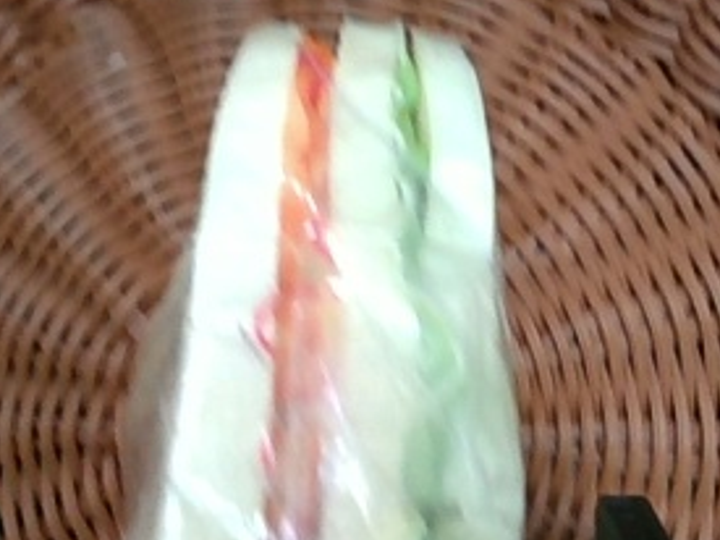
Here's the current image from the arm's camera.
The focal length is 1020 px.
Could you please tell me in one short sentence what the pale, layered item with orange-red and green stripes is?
It is a sandwich in clear plastic wrap.

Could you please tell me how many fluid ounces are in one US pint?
16 US fluid ounces

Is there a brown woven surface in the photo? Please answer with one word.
Yes

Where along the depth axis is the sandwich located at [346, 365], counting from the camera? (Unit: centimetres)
Around 14.5 centimetres

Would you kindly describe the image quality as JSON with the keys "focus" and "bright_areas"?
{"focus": "soft and somewhat blurry", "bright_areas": "washed out, nearly white"}

